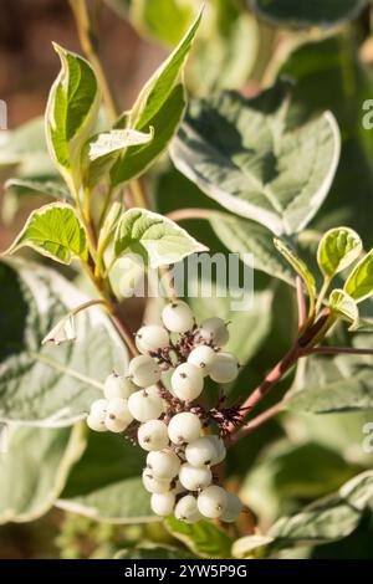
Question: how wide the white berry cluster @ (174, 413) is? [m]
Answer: 0.029 m

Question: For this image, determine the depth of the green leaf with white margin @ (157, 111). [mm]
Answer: 307 mm

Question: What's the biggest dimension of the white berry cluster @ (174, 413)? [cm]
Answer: 4.4 cm

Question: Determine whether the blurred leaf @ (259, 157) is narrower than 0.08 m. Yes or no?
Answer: Yes

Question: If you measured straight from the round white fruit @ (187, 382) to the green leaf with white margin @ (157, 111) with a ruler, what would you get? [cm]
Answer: 6.6 cm

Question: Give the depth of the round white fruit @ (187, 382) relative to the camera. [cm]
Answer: 27.8 cm

